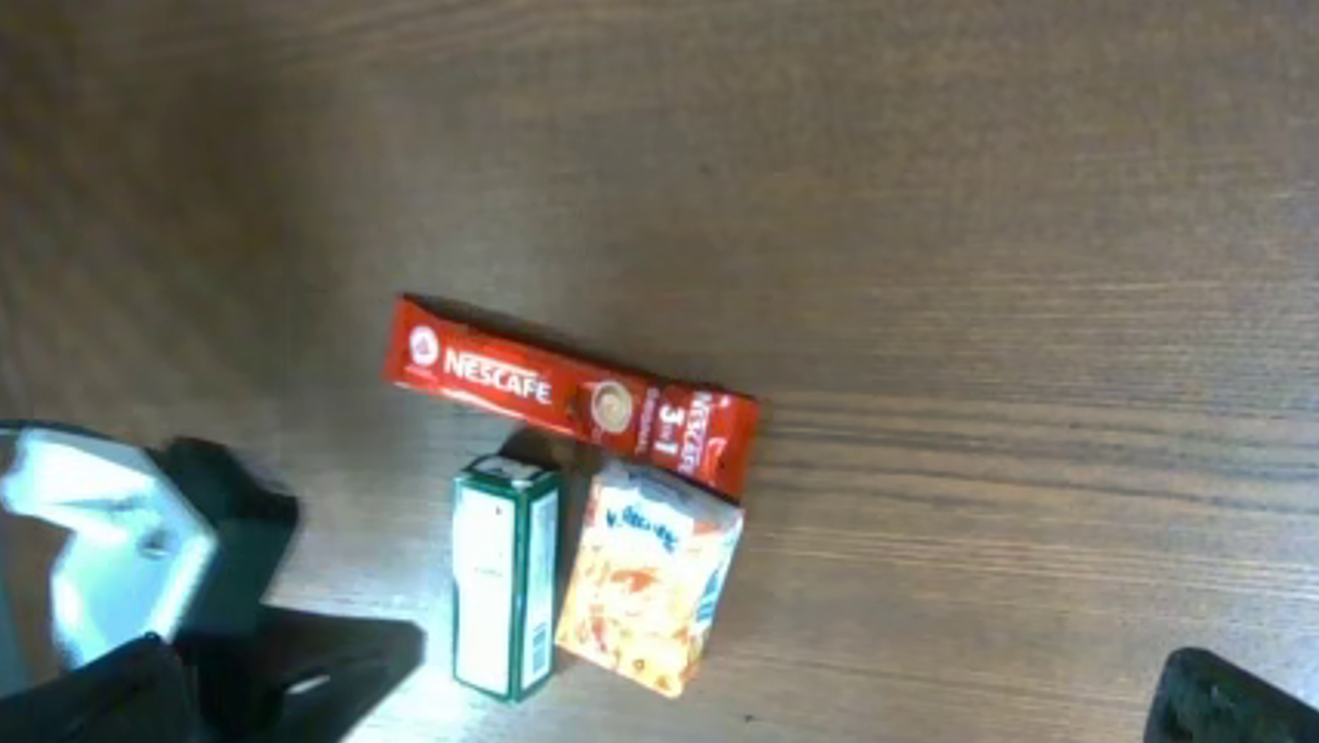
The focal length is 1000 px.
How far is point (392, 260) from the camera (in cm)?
40.5
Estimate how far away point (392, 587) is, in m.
0.441
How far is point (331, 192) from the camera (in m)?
0.410
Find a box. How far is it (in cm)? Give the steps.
Position in the image: (506, 488)
Endpoints: (506, 457), (506, 701)
Size in the image = 701 − 457 = 244 px
Actual size ≈ 9.9 cm
Distance from the camera = focal length × actual size / size in the image = 1000 × 9.9 / 244 = 40.6 cm
